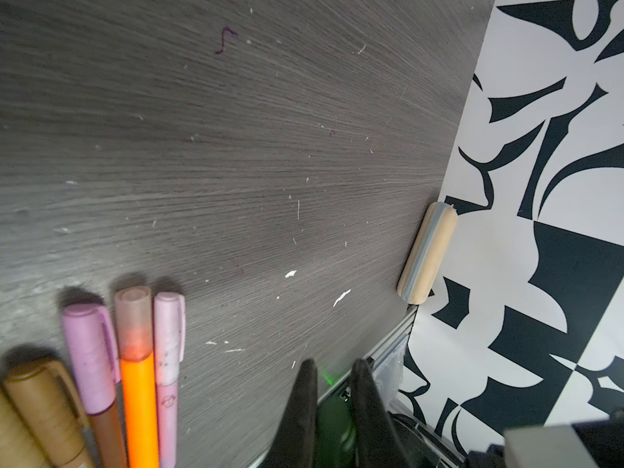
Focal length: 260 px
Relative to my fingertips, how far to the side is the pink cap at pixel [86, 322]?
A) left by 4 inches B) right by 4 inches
A
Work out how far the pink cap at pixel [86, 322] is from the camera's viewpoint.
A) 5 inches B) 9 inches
A
